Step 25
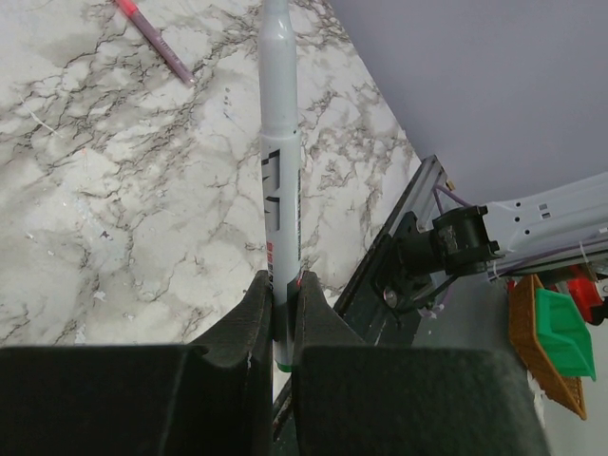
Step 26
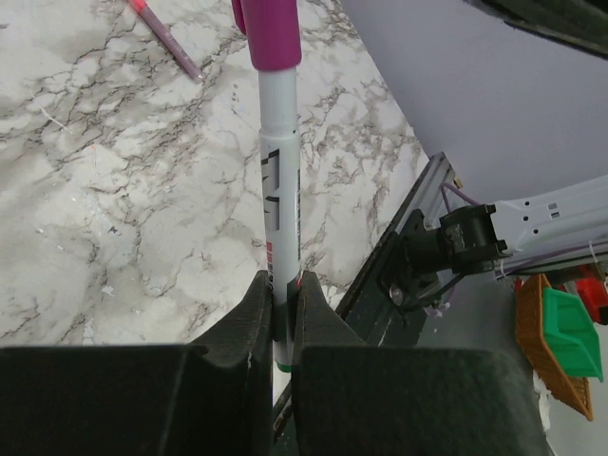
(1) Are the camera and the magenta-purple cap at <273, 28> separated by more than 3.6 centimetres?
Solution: Yes.
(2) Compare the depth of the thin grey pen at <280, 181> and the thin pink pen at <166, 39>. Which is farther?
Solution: thin pink pen
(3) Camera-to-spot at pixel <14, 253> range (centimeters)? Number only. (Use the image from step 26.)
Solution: 24.1
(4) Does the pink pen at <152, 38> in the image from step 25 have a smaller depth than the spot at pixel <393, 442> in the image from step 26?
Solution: No.
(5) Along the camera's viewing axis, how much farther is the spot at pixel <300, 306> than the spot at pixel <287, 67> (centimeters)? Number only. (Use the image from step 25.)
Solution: 2.9
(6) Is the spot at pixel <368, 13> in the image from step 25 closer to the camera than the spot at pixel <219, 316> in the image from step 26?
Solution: No.
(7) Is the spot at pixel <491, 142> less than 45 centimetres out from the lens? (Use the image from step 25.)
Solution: No.
